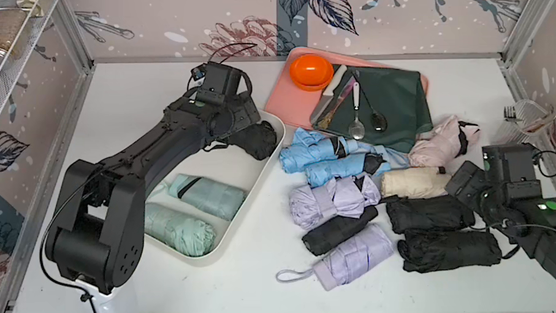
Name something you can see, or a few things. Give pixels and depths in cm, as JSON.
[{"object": "orange plastic bowl", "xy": [308, 73], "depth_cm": 114.5}, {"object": "pink plastic tray", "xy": [297, 52], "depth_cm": 123.8}, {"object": "dark green cloth", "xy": [390, 107], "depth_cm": 110.5}, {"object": "metal spoon", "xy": [356, 129], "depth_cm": 107.8}]
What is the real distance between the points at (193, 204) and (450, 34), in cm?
82.0
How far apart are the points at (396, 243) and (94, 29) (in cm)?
92.8
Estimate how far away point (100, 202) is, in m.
0.541
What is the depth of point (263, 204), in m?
0.959
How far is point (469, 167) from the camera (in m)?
0.779
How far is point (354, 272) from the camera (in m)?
0.835
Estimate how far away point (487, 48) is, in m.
1.262
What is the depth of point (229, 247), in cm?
89.8
